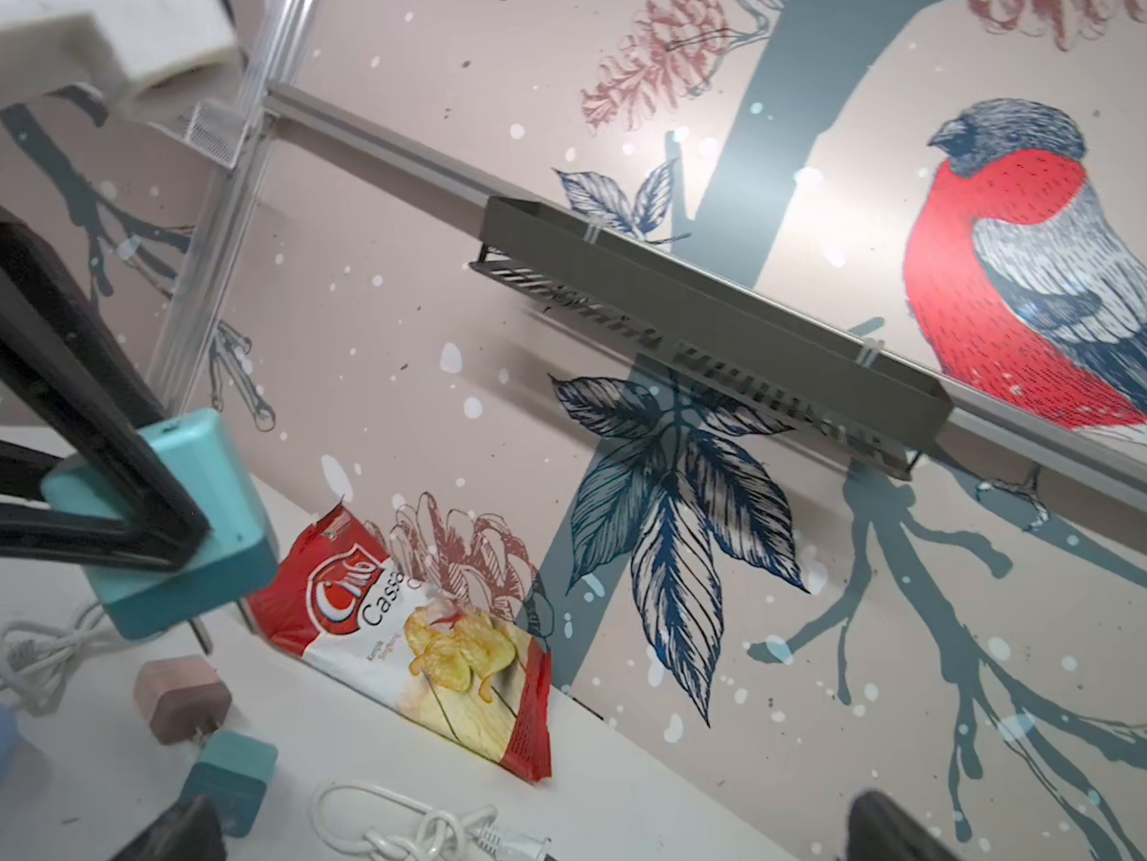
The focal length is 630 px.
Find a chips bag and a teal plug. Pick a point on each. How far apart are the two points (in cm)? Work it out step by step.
Chips bag: at (433, 657), depth: about 52.7 cm
Teal plug: at (233, 770), depth: about 35.5 cm
Difference across the image: about 8.6 cm
Depth difference = 52.7 - 35.5 = 17.2 cm
Total distance = sqrt(difference across the image^2 + depth difference^2) = sqrt(8.6^2 + 17.2^2) = 19.2 cm
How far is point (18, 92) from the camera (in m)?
0.14
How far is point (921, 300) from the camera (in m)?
0.59
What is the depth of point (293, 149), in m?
0.80
